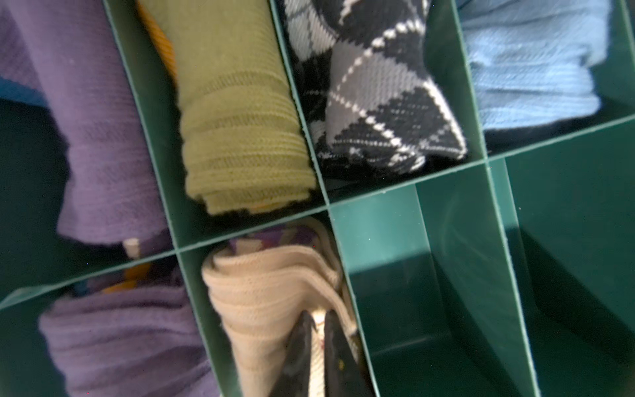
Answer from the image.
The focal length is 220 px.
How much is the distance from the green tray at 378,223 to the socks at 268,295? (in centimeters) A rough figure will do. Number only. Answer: 9
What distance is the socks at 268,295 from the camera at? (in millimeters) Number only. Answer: 80
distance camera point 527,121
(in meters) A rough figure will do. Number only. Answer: 0.08
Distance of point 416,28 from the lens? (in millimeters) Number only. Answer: 64
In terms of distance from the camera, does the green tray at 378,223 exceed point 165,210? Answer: yes
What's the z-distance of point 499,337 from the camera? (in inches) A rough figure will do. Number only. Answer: 4
